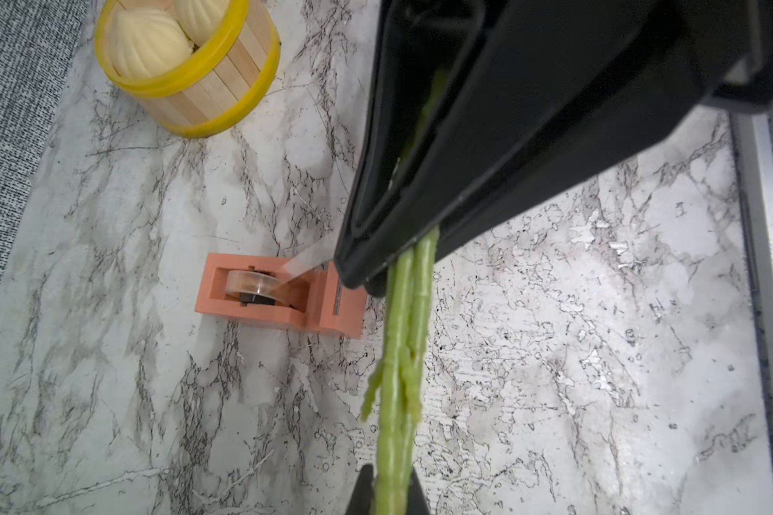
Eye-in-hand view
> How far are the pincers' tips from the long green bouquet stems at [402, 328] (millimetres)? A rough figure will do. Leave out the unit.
48
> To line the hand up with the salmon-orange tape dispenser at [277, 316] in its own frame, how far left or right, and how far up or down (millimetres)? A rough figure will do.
68 left, 22 down
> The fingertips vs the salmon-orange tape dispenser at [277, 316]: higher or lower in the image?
lower
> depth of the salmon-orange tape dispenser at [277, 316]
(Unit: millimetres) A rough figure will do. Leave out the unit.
220
